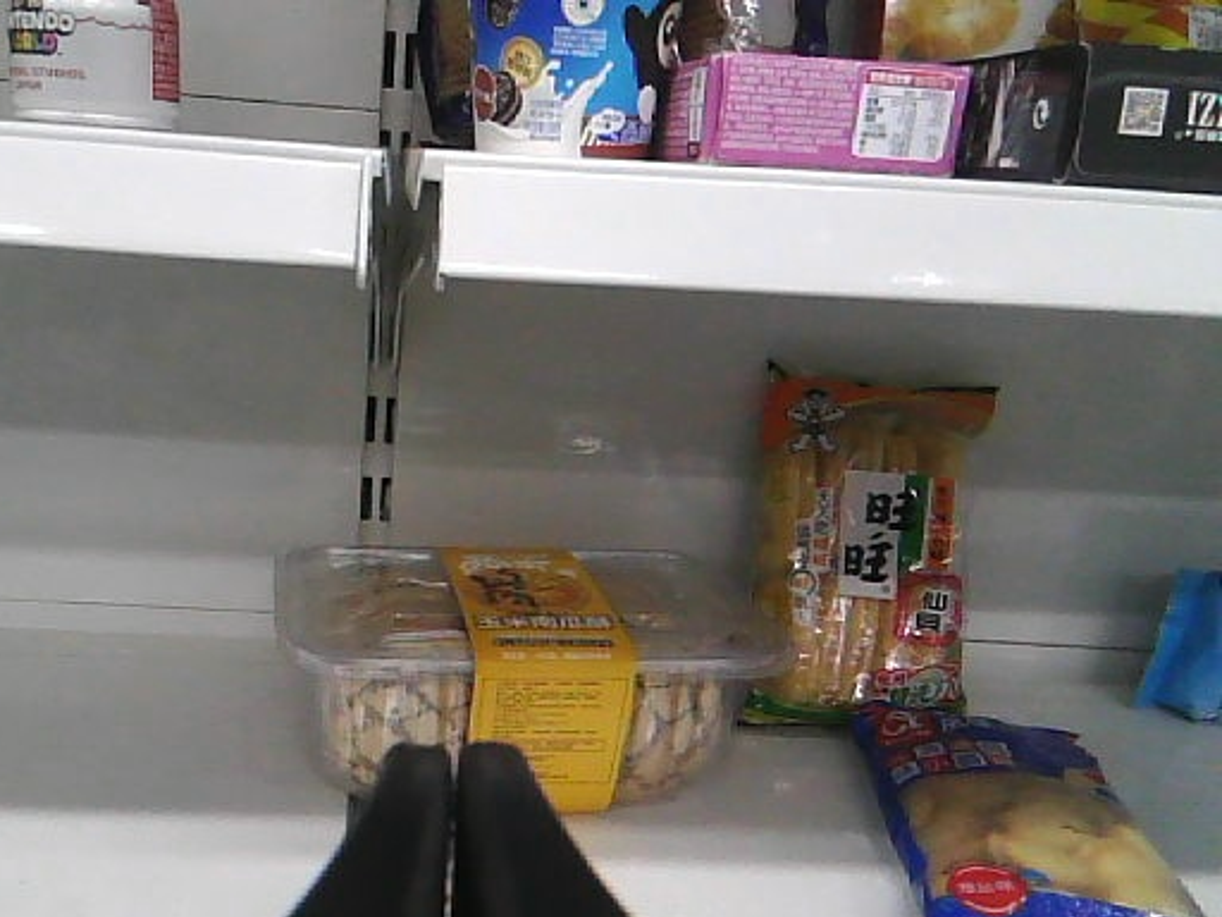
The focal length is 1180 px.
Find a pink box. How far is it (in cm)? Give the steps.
Position in the image: (753, 108)
Endpoints: (669, 104), (960, 120)
Apparent size = √((960 - 669)² + (120 - 104)²) = 291 px
True size ≈ 9.6 cm
Distance = focal length · true size / apparent size = 1180 · 9.6 / 291 = 38.9 cm
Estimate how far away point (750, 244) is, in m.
0.303
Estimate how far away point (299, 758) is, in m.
0.602
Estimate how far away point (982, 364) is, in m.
0.701
